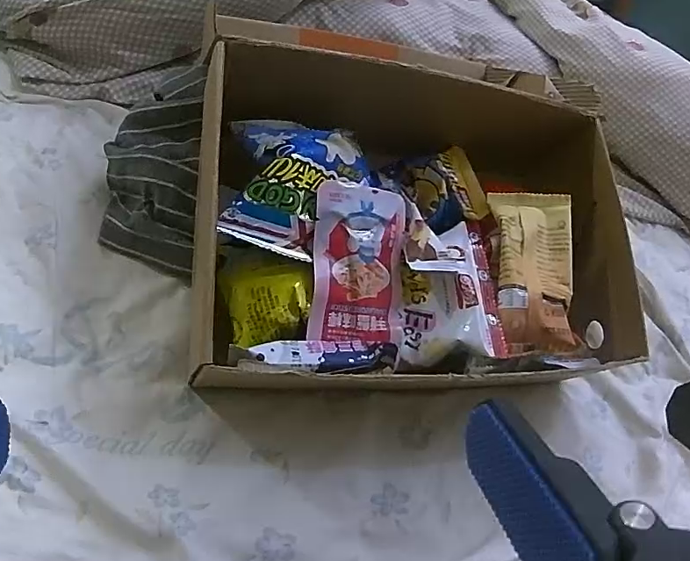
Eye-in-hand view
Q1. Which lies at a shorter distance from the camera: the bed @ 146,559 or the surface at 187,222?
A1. the bed @ 146,559

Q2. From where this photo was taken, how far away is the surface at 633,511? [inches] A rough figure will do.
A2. roughly 3in

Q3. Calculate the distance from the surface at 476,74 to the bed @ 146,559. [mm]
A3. roughly 507mm

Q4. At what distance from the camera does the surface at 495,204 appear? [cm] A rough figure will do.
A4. roughly 35cm

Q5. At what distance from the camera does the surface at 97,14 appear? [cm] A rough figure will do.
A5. roughly 43cm

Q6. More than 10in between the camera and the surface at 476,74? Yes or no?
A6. yes

